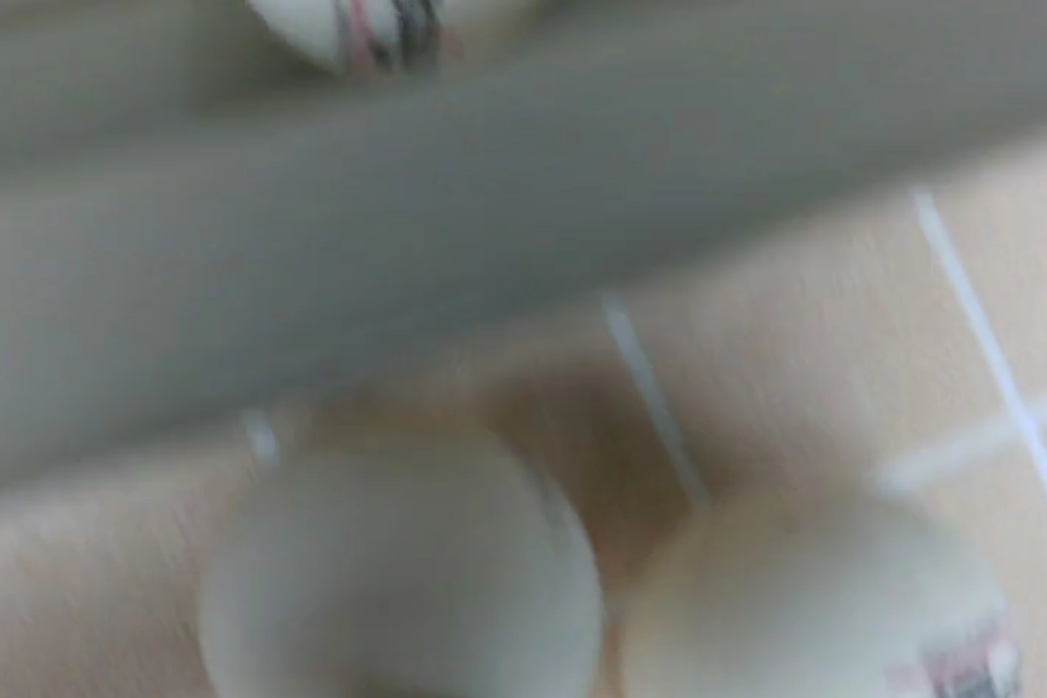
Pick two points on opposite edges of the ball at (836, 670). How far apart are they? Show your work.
Actual size ≈ 3.9 cm
Edge pixels: (621, 670), (1018, 670)
Apparent size = 1018 - 621 = 397 px
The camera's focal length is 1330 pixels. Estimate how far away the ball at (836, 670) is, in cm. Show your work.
Depth = focal length · actual size / apparent size = 1330 · 3.9 / 397 = 13.1 cm
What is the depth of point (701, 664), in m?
0.13
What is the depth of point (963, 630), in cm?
12.8
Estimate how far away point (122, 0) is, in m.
0.16
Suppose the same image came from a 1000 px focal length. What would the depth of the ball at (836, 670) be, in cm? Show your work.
Depth = focal length · actual size / apparent size = 1000 · 3.9 / 397 = 9.8 cm
